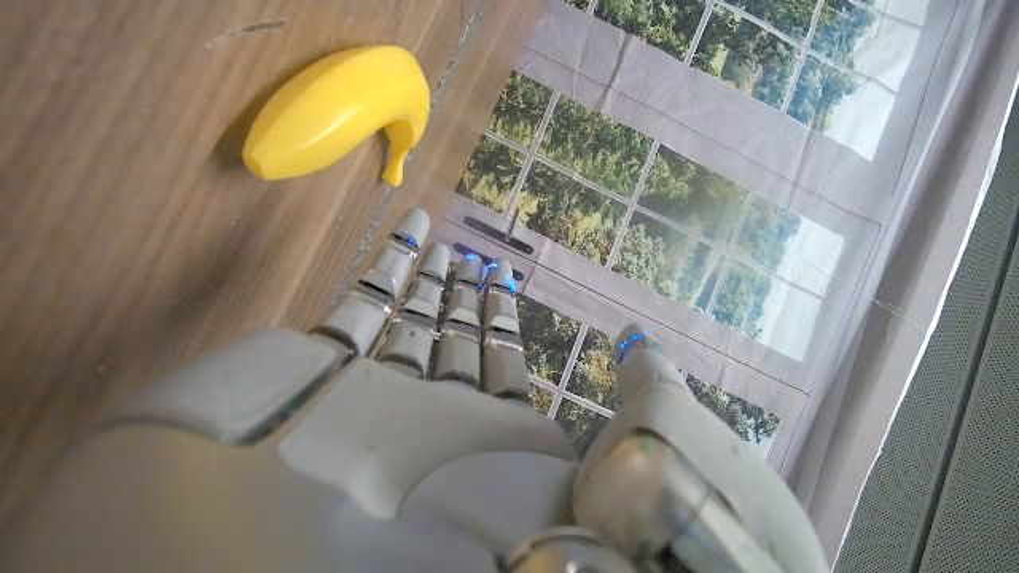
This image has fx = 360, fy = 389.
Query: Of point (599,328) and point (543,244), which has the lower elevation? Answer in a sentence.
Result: Point (543,244) is lower.
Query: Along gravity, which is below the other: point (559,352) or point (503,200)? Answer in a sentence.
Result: Point (503,200) is lower.
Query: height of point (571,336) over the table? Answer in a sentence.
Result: It's 28.2 centimeters up.
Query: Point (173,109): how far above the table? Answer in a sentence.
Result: It's 0.0 centimeters up.
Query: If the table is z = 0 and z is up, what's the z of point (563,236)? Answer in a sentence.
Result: It's 19.8 centimeters up.
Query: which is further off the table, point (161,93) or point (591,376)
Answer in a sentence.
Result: It's point (591,376).
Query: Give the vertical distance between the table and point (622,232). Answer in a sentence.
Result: It's 29.2 centimeters up.
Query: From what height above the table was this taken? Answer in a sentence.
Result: It's 12.1 centimeters up.
